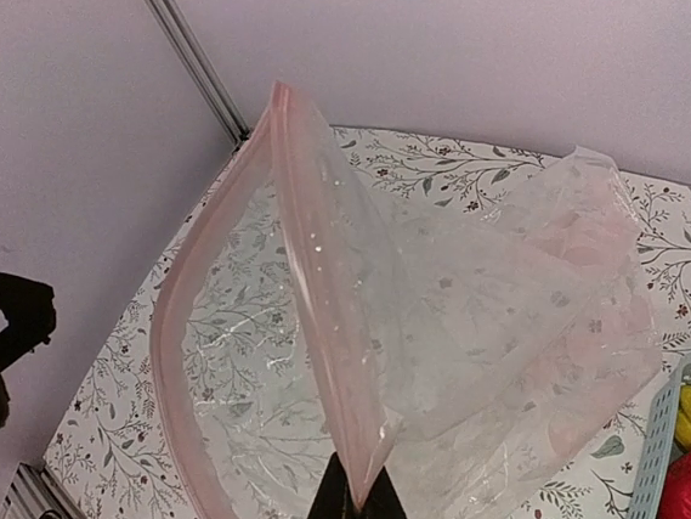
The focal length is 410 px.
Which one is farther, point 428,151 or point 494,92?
point 428,151

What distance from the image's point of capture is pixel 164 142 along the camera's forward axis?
0.646 m

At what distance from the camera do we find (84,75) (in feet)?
1.586

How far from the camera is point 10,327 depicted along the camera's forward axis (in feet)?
0.319

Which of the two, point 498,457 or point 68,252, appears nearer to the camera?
point 498,457

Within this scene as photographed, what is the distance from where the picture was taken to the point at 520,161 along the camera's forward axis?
0.510 m

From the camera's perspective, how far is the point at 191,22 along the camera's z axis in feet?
1.911

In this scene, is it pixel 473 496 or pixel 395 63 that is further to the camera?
pixel 395 63

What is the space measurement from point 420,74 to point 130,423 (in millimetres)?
602

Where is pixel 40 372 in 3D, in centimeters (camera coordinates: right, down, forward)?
(-47.2, 17.6, 50.5)

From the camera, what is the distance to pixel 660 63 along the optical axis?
0.327m

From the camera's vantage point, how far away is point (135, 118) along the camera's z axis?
58.3 centimetres

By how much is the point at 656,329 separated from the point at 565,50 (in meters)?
0.320

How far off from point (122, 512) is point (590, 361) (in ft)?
1.824

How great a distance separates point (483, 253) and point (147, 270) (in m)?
0.550

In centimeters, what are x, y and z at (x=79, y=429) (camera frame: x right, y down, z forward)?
(-38.7, 24.8, 48.2)

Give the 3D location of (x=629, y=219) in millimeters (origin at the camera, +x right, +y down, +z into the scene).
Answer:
(337, -47, 410)

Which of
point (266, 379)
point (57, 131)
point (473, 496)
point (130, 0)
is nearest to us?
point (473, 496)

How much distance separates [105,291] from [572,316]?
65.7cm

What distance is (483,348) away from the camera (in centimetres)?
36.0

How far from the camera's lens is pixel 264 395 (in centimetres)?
43.1

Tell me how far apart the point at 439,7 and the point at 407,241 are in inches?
11.04

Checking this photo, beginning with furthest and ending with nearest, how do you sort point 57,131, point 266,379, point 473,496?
1. point 57,131
2. point 266,379
3. point 473,496
